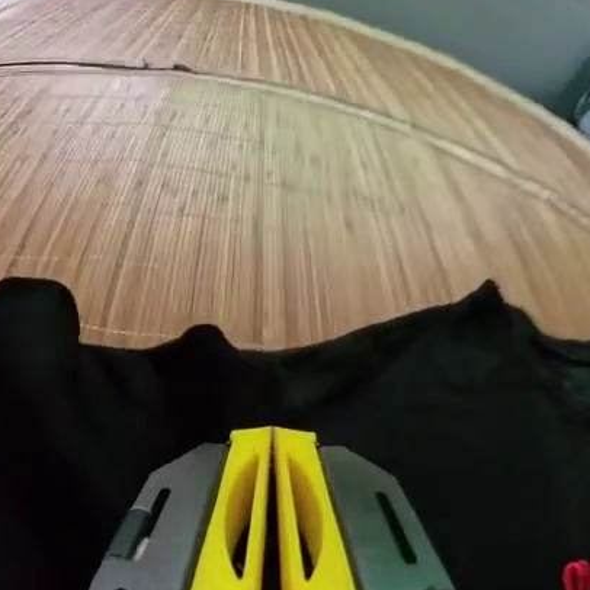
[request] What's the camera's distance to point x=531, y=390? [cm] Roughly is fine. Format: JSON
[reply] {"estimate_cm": 37}
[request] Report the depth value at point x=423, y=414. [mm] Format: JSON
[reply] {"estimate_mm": 303}
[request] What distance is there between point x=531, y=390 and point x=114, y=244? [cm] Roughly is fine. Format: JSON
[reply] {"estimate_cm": 41}
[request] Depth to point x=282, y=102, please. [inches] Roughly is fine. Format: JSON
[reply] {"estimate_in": 25}
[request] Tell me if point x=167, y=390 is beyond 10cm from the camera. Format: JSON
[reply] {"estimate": true}
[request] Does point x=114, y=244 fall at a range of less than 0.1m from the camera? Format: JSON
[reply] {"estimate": false}
